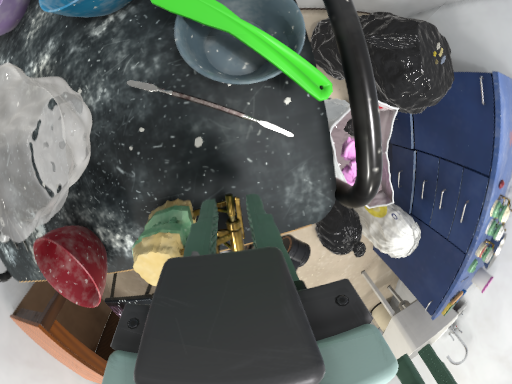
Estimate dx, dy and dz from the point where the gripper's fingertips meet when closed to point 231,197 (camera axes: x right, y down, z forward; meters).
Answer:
(0.000, -0.007, -0.004)

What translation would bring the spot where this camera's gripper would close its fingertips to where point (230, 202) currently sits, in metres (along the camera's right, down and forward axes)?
(-0.001, -0.003, -0.003)

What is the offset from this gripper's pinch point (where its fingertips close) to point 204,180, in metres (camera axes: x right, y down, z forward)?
(-0.035, -0.024, 0.046)

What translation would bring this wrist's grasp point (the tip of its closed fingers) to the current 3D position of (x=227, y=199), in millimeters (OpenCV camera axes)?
(-3, -5, -4)

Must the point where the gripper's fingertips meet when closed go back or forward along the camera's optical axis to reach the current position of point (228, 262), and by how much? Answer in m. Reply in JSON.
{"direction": "back", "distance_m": 0.122}

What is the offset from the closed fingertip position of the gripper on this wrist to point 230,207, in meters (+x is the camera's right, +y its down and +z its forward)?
(-0.001, 0.001, -0.001)

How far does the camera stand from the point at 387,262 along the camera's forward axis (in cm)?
115.2

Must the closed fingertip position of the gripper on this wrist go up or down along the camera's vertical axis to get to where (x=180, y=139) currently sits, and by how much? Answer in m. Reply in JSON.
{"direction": "up", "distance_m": 0.066}

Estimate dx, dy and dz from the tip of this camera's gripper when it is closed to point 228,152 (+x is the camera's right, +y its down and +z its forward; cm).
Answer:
(-0.8, -5.2, 3.8)

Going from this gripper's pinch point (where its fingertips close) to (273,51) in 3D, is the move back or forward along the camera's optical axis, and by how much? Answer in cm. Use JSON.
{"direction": "back", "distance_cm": 4.7}

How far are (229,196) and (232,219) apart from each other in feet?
0.07

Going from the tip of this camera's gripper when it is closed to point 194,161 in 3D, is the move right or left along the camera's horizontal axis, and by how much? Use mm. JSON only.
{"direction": "left", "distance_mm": 44}

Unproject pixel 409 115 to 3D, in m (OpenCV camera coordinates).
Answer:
(0.685, -0.342, 0.672)

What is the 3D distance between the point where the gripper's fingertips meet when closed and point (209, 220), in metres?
0.04

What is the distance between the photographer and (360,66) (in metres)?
0.12

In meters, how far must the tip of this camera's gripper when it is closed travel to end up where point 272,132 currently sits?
0.09

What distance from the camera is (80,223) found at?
0.21 metres

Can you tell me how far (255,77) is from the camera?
155 mm
